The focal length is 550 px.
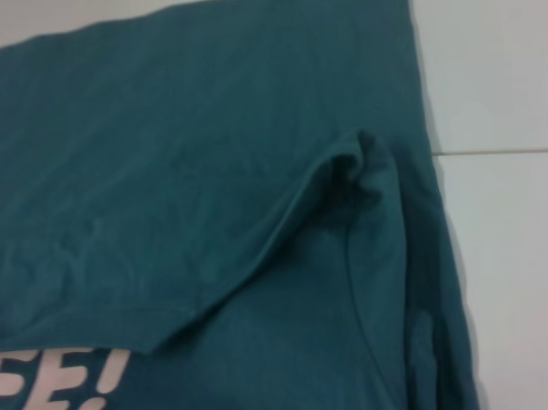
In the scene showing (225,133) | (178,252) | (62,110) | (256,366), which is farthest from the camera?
(62,110)

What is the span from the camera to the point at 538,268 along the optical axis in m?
0.278

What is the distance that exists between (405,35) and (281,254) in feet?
0.686

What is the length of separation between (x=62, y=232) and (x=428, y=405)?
0.265 metres

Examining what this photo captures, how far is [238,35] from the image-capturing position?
0.479 meters

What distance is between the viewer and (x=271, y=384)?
277mm

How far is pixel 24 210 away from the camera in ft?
1.344

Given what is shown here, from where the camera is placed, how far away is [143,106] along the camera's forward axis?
0.452m

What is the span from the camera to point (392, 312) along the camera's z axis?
0.284 meters

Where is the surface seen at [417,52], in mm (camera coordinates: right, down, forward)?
(105, -113, 405)

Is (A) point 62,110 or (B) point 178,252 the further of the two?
(A) point 62,110

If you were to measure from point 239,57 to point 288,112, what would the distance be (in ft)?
0.292

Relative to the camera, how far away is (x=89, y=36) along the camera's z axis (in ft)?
1.785

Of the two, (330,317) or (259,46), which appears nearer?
(330,317)

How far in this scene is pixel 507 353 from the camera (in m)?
0.257

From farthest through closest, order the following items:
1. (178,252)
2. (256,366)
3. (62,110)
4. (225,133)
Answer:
(62,110) > (225,133) > (178,252) > (256,366)

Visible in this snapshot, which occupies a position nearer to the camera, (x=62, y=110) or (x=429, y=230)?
(x=429, y=230)

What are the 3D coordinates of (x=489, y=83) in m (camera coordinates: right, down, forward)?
(0.143, -0.081, 0.366)

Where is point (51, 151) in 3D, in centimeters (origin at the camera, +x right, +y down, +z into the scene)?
(-17.8, -4.2, 44.6)

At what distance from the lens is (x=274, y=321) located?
0.980 ft

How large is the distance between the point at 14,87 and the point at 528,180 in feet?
1.470

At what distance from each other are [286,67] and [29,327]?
0.260m

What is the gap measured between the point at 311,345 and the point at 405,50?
0.239 metres
